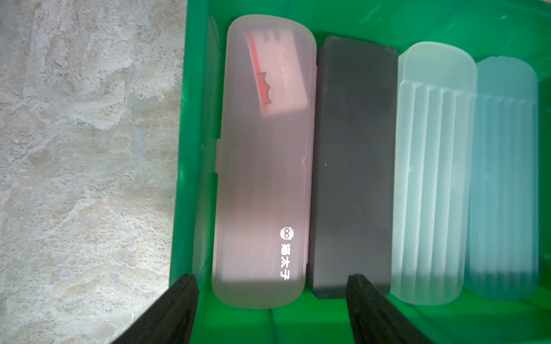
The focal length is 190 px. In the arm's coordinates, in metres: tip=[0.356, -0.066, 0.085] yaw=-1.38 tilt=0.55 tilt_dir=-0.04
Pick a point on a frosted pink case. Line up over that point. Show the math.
Frosted pink case: at (267, 135)
Going straight down, the gripper lands at: (263, 248)
Gap right in the picture ≈ 0.003 m
Gap up in the picture ≈ 0.081 m
Picture right, in the arm's axes = (cos(yaw), sin(yaw)) = (cos(-1.38), sin(-1.38)) = (0.190, -0.982)
Picture up, in the arm's axes = (-sin(yaw), cos(yaw)) = (0.982, 0.190)
Move = gap right × picture right + gap up × picture up = 0.003 × (0.190, -0.982) + 0.081 × (0.982, 0.190) = (0.080, 0.012) m
Target = tip + move = (0.356, -0.066) + (0.080, 0.012) = (0.436, -0.054) m
Length of the move = √(0.080² + 0.012²) = 0.081 m
Lined up before moving (within 0.02 m)? 0.081 ≥ 0.02, so no
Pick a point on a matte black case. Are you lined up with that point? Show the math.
Matte black case: at (354, 136)
Going straight down, the gripper lands at: (263, 248)
Gap right in the picture ≈ 0.074 m
Gap up in the picture ≈ 0.081 m
Picture right, in the arm's axes = (cos(yaw), sin(yaw)) = (cos(-1.38), sin(-1.38)) = (0.190, -0.982)
Picture up, in the arm's axes = (-sin(yaw), cos(yaw)) = (0.982, 0.190)
Move = gap right × picture right + gap up × picture up = 0.074 × (0.190, -0.982) + 0.081 × (0.982, 0.190) = (0.094, -0.057) m
Target = tip + move = (0.356, -0.066) + (0.094, -0.057) = (0.450, -0.123) m
Length of the move = √(0.094² + (-0.057)²) = 0.110 m
Lined up (within 0.02 m)? 0.110 ≥ 0.02, so no
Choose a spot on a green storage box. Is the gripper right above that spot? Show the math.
Green storage box: at (488, 27)
Going straight down, the gripper lands at: (263, 248)
Gap right in the picture ≈ 0.175 m
Gap up in the picture ≈ 0.159 m
Picture right, in the arm's axes = (cos(yaw), sin(yaw)) = (cos(-1.38), sin(-1.38)) = (0.190, -0.982)
Picture up, in the arm's axes = (-sin(yaw), cos(yaw)) = (0.982, 0.190)
Move = gap right × picture right + gap up × picture up = 0.175 × (0.190, -0.982) + 0.159 × (0.982, 0.190) = (0.189, -0.142) m
Target = tip + move = (0.356, -0.066) + (0.189, -0.142) = (0.545, -0.208) m
Length of the move = √(0.189² + (-0.142)²) = 0.236 m
Lined up (within 0.02 m)? 0.236 ≥ 0.02, so no
